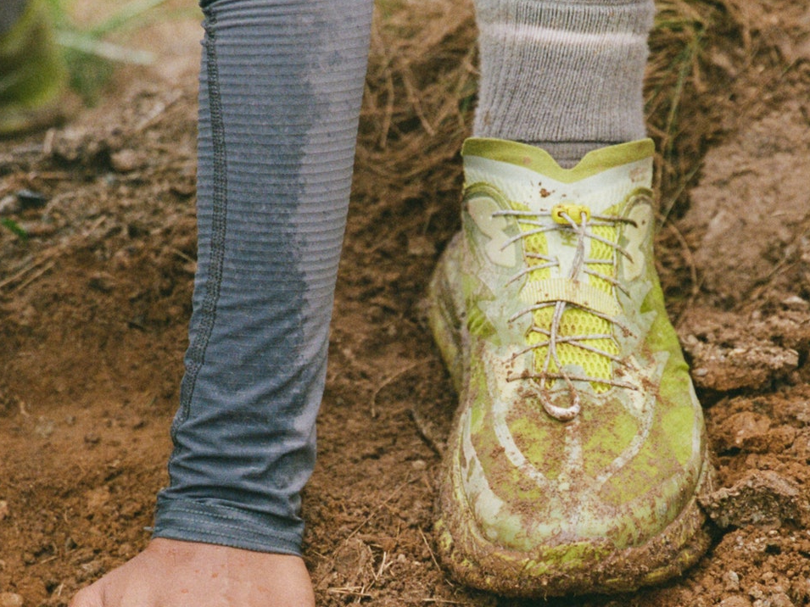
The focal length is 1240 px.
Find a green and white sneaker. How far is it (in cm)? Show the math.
Position in the image: (562, 380)
Opposite edges: (539, 149), (582, 592)
Span in the image = sqrt((582 - 539)**2 + (592 - 149)**2) = 445 px
Physical span ~ 19.4 cm
Distance = focal length * physical span / span in the image = 1240 * 19.4 / 445 = 54.1 cm
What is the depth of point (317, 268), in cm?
50.8
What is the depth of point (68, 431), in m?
0.596
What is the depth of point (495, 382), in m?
0.548
